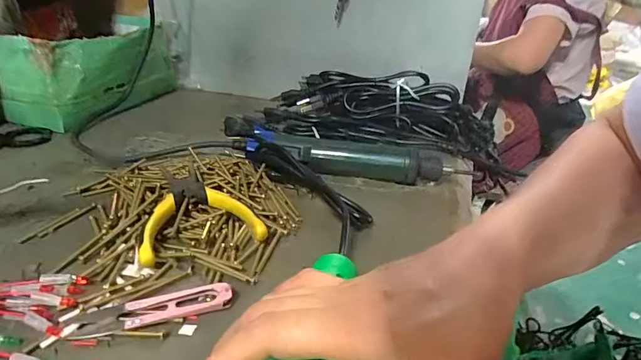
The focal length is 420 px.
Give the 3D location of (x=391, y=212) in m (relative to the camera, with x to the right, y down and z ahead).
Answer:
(0.073, 0.034, 0.436)

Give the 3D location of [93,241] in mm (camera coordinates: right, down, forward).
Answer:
(-187, 51, 345)

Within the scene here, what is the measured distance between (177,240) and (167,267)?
0.037 m

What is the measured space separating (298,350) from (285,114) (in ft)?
1.564

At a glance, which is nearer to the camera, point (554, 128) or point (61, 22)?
point (61, 22)

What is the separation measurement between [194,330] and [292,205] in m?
0.171

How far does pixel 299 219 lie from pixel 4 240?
9.68 inches

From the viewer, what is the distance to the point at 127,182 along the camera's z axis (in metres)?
0.403

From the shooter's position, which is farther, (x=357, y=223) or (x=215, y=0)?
(x=215, y=0)

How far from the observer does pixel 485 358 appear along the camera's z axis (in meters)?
0.164

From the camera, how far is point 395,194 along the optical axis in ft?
1.492

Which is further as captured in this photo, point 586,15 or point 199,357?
point 586,15

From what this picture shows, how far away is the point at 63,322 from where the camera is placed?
0.882ft

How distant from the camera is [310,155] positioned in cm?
46.9

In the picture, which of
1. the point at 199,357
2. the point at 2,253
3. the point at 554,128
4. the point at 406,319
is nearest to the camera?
the point at 406,319

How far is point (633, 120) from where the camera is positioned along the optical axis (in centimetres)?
26.4

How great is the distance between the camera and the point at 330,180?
475mm

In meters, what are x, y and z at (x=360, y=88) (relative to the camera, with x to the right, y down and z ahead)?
(0.059, -0.133, 0.610)

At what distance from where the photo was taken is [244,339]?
174mm

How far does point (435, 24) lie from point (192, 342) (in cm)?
53.1

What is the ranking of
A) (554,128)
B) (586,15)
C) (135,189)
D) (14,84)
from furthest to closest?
(554,128)
(586,15)
(14,84)
(135,189)

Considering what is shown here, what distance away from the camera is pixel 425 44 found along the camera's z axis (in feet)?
2.020

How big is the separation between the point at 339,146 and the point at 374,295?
0.312 meters
